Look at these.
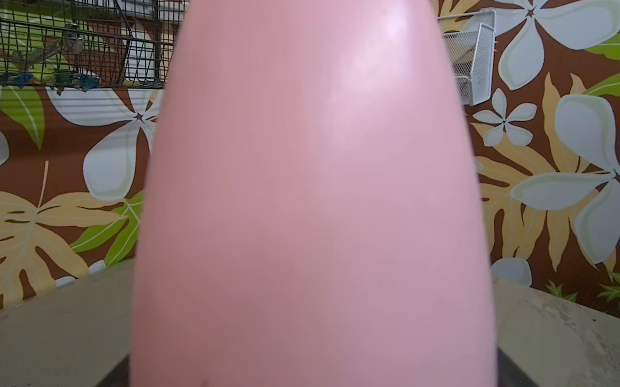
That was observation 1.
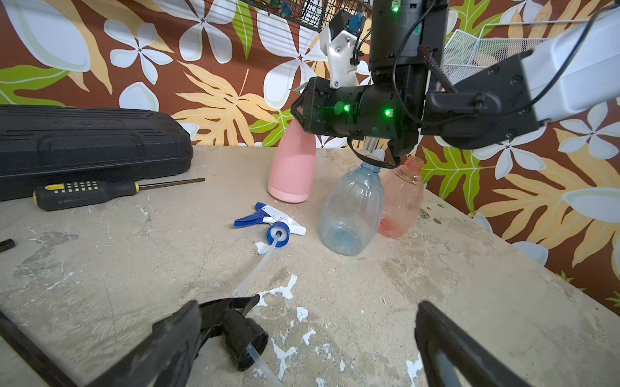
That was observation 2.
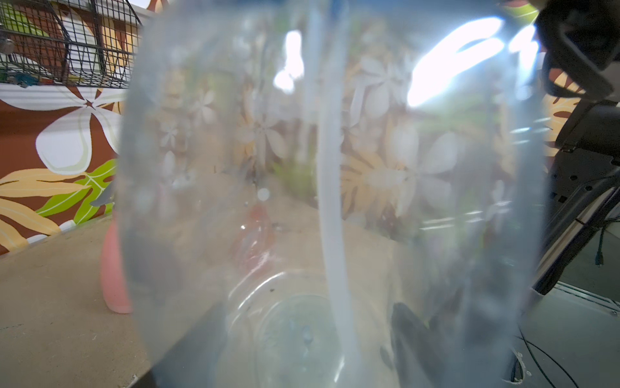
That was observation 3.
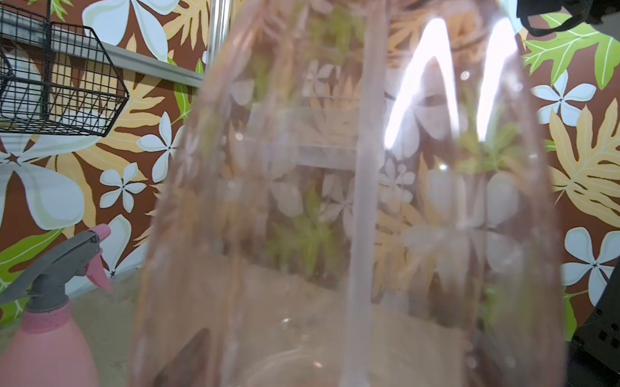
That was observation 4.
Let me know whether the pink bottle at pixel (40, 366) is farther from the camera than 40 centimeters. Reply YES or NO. NO.
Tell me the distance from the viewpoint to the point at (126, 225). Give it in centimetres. 65.9 centimeters.
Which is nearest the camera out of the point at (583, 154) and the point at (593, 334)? The point at (593, 334).
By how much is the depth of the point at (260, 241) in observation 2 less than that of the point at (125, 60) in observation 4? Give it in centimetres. 24.0 centimeters.
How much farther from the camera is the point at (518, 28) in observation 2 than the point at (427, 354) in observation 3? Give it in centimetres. 43.5 centimeters.
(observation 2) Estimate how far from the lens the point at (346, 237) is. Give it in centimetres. 31.1 centimeters.
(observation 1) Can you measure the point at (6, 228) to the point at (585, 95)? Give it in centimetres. 86.2 centimeters.
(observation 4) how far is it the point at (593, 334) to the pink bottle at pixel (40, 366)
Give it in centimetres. 53.2 centimeters.
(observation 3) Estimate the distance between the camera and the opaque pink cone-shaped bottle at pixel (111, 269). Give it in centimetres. 29.8 centimeters.
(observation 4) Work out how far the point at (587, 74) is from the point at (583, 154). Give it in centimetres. 13.7 centimeters.
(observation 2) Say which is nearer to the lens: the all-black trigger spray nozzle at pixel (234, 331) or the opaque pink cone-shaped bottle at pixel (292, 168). The all-black trigger spray nozzle.
